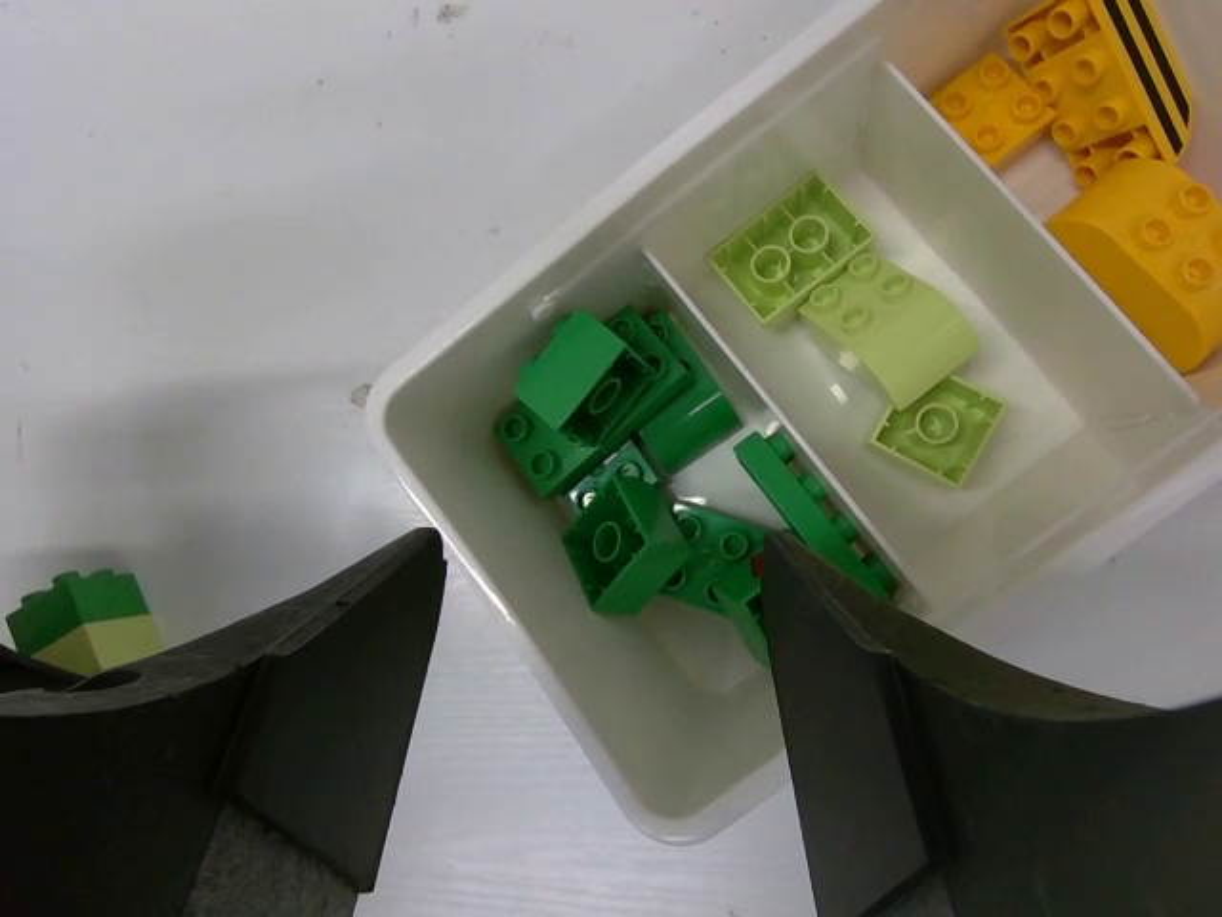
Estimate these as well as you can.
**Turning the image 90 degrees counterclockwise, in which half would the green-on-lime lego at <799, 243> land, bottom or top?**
top

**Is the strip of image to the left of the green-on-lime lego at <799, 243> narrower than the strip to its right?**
no

